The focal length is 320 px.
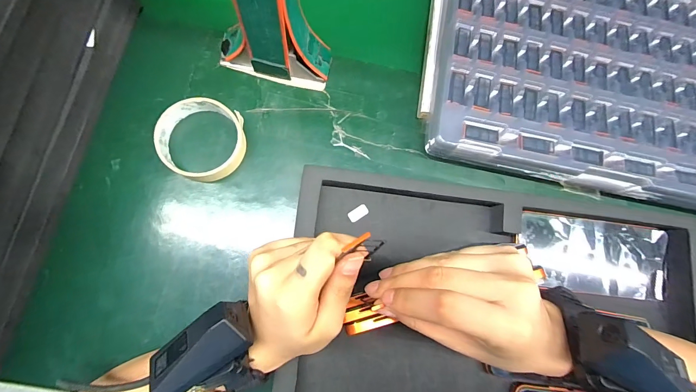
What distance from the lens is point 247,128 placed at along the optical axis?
1.141 feet

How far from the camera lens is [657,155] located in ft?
1.122

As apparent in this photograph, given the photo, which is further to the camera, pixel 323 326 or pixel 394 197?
pixel 394 197

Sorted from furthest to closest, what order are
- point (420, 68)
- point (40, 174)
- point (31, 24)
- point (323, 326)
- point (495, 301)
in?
point (420, 68) > point (40, 174) > point (31, 24) > point (323, 326) > point (495, 301)

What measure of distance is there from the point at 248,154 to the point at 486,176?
10.57 inches

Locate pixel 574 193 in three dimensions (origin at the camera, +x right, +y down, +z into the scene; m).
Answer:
(0.257, -0.003, 0.361)

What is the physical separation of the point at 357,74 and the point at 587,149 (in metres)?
0.264

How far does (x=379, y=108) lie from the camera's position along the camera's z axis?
1.205 ft

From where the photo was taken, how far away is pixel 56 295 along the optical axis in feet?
0.991

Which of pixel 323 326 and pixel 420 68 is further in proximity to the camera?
pixel 420 68

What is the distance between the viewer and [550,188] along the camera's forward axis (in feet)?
1.190

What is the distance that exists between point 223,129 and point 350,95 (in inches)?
5.78

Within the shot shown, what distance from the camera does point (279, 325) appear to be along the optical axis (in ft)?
0.658

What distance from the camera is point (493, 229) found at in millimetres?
339

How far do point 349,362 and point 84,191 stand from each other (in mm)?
312

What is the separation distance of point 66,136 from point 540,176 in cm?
49.0

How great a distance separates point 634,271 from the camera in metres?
0.339

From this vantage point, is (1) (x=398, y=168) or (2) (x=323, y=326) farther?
(1) (x=398, y=168)

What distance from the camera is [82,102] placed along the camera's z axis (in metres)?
0.312

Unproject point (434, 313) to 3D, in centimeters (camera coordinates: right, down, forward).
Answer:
(4.5, 6.1, 16.5)

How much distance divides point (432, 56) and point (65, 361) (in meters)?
0.482

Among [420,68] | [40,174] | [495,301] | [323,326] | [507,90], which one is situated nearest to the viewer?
[495,301]

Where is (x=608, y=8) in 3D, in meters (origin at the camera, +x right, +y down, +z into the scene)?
(0.314, -0.225, 0.383)
